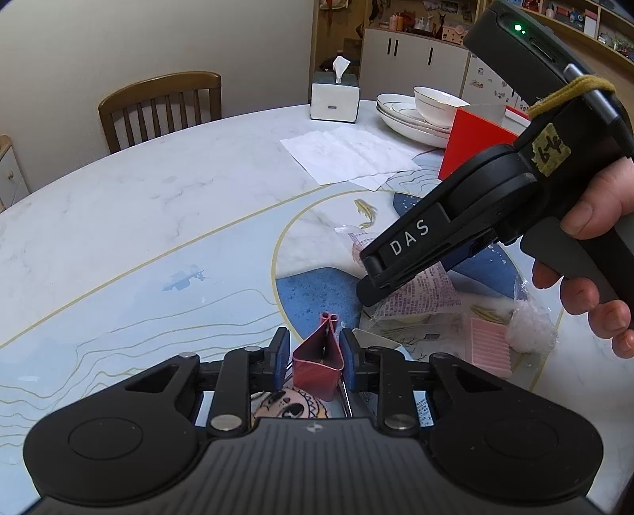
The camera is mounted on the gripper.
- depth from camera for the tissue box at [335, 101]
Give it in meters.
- 0.477 m.
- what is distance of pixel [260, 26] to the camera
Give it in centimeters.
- 89.6 cm.
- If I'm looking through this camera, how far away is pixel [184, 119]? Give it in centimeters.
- 94.9 cm.
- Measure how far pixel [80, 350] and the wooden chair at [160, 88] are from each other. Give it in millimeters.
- 997 mm.
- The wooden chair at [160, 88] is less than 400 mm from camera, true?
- No.
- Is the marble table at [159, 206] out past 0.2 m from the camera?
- Yes.
